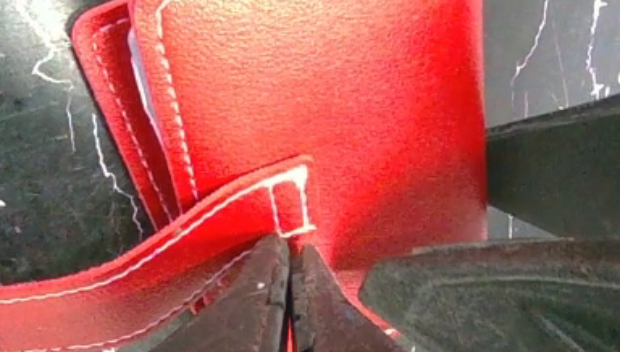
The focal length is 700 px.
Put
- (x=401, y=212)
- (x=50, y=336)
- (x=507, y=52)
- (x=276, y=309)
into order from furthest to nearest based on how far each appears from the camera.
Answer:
(x=507, y=52) > (x=401, y=212) > (x=50, y=336) > (x=276, y=309)

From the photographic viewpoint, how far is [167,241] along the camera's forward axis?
130 mm

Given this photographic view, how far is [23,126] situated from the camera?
0.12m

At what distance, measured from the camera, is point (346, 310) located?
0.10 m

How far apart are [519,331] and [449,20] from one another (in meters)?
0.06

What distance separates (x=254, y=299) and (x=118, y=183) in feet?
0.16

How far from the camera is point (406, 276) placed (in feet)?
0.45

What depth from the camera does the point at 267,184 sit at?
0.448ft

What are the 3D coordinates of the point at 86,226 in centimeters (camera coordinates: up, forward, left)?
(-1.0, 14.0, 4.5)

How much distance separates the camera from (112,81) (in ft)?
0.41

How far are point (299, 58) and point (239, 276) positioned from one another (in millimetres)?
40

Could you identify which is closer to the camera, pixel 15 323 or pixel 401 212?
pixel 15 323

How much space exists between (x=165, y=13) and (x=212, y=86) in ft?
0.05

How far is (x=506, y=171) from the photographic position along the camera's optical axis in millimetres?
182

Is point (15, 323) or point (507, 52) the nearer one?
point (15, 323)

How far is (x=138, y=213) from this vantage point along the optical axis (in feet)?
0.48

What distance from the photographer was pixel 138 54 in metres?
0.12

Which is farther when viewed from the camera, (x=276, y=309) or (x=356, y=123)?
(x=356, y=123)

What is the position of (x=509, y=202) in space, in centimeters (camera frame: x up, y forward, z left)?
(-0.7, 18.6, -5.3)

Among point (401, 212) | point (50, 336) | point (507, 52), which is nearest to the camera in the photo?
point (50, 336)

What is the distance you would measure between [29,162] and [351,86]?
61 millimetres

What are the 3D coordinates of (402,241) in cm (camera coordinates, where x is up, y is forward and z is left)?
(-1.5, 16.3, -2.1)

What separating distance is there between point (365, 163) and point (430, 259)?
0.078 ft
